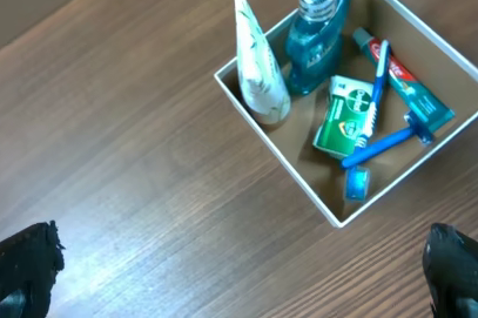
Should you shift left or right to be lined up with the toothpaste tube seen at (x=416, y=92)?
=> Right.
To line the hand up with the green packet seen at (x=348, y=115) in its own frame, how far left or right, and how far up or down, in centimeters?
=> Right by 11.5 centimeters; down by 12.0 centimeters.
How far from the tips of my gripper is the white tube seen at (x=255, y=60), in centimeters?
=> Around 20.3 centimeters.
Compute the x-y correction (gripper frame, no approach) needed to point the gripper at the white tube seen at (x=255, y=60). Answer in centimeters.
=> Right by 0.9 centimeters; down by 2.2 centimeters.
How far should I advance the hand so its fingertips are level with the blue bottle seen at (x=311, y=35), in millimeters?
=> Around 262 millimeters.
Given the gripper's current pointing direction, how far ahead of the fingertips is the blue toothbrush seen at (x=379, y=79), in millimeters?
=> Around 324 millimeters.
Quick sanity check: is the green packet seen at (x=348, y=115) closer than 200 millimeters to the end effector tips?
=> Nope.
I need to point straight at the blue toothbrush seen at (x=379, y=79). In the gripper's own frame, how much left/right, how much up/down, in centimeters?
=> Right by 15.1 centimeters; down by 8.6 centimeters.
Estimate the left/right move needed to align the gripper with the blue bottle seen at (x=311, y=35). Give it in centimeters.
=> Right by 6.1 centimeters.
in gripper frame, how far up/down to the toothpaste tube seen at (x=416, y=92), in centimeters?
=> Down by 10.0 centimeters.
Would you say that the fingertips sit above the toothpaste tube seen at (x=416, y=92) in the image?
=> Nope.
